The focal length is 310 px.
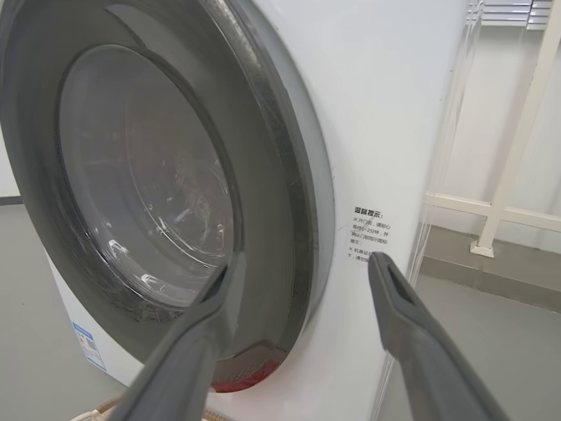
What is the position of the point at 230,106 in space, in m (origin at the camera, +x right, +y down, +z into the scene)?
(-0.036, -0.073, 0.221)

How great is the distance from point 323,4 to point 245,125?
0.094 m

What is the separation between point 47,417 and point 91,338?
0.157 metres

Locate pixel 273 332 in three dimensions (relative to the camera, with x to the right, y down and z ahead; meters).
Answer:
(-0.007, 0.109, 0.278)

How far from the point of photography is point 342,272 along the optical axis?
0.266 metres

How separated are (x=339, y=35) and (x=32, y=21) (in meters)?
0.300

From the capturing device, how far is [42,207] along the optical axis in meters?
0.437

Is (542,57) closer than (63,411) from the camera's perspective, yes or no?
No

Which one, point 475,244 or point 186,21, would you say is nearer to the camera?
point 186,21

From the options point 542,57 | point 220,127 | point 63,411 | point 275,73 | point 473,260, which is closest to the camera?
point 275,73

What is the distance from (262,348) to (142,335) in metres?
0.203

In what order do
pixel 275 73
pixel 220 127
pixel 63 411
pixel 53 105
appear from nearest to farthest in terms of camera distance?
pixel 275 73 → pixel 220 127 → pixel 53 105 → pixel 63 411

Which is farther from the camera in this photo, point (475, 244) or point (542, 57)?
point (475, 244)

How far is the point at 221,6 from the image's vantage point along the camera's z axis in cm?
19.3

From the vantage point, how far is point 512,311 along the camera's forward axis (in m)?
0.881

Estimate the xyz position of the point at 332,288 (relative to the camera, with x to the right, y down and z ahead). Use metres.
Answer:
(0.045, 0.070, 0.277)

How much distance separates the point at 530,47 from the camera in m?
0.804

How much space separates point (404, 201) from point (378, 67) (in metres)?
0.092

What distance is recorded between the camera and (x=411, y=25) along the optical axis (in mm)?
180

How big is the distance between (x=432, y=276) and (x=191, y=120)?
918 millimetres

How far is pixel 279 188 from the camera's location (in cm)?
22.2

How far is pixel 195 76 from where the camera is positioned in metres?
0.229

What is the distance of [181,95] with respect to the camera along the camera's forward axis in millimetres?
301
